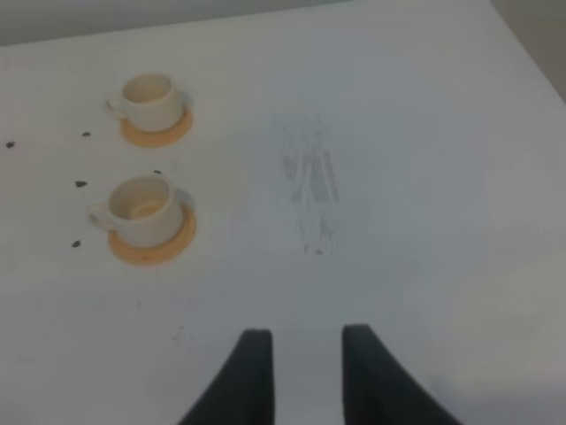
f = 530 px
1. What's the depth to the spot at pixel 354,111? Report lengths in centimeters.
approximately 53 cm
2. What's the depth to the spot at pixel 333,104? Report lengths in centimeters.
approximately 54 cm
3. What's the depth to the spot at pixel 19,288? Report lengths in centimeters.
approximately 42 cm
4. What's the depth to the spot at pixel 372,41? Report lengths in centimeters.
approximately 60 cm
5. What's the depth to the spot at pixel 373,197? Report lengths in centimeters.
approximately 45 cm
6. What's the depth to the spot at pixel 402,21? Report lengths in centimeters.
approximately 62 cm
